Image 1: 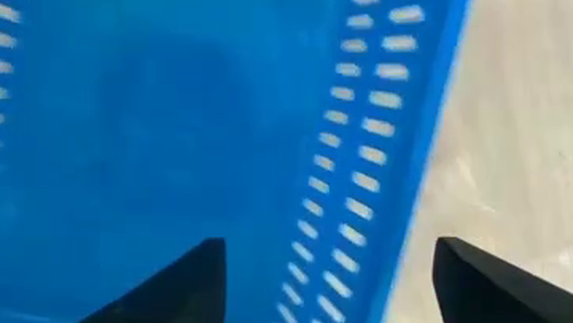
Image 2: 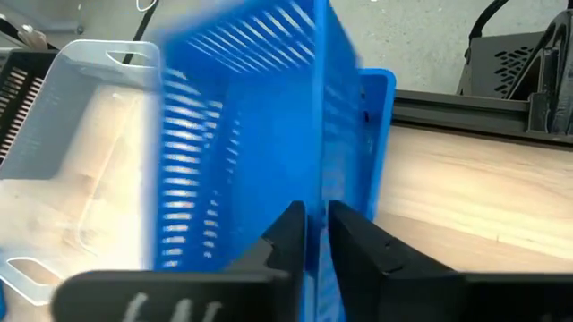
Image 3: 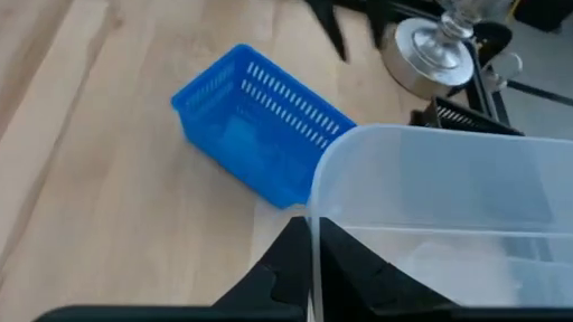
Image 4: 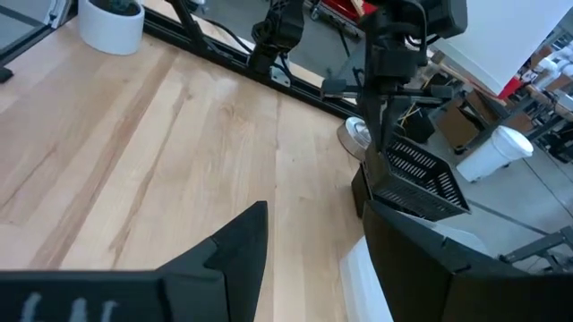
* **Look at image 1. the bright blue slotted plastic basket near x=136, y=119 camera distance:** 150 mm
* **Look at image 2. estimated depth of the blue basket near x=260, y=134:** 193 mm
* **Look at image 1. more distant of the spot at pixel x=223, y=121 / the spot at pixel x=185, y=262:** the spot at pixel x=223, y=121
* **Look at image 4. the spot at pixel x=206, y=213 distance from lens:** 395 mm
